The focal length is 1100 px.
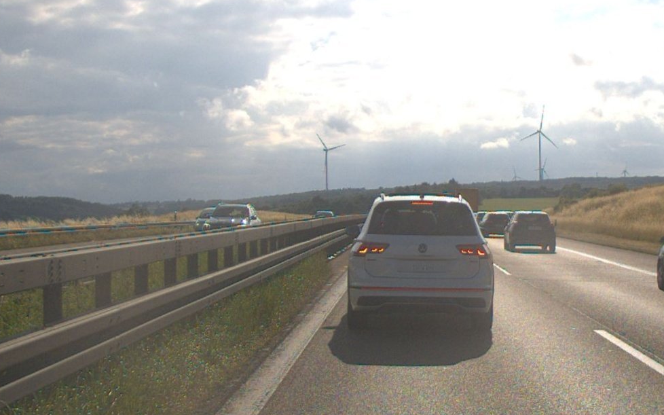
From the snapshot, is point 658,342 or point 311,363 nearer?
point 311,363

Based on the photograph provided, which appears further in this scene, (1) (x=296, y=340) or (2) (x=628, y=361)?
(1) (x=296, y=340)

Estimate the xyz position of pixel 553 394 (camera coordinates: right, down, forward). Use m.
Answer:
(1.82, 1.46, 8.91)

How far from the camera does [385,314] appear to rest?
12.8 m

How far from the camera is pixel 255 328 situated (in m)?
12.3

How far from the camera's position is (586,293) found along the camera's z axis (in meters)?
20.1

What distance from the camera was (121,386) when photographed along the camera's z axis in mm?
7370

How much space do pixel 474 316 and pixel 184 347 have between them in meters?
4.75

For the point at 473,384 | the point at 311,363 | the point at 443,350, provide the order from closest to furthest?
the point at 473,384 → the point at 311,363 → the point at 443,350

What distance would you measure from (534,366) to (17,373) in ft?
19.2

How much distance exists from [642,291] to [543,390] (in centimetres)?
1259

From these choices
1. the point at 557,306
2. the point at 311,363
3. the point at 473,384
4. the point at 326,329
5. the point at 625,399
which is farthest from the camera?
the point at 557,306

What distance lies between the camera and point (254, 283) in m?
15.3

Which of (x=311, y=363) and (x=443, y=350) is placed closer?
(x=311, y=363)

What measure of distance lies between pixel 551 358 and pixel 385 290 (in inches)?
91.6

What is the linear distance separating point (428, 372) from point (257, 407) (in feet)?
7.50

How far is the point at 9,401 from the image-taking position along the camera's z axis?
19.0ft

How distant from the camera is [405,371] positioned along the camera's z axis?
33.7 feet

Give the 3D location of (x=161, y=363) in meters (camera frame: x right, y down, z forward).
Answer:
(-1.28, 1.12, 8.39)

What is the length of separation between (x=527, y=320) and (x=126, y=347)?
7932mm

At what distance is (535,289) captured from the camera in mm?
21099

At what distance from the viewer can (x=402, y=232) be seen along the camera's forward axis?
42.0ft

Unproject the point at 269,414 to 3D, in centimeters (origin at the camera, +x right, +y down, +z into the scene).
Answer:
(-45, 145, 812)
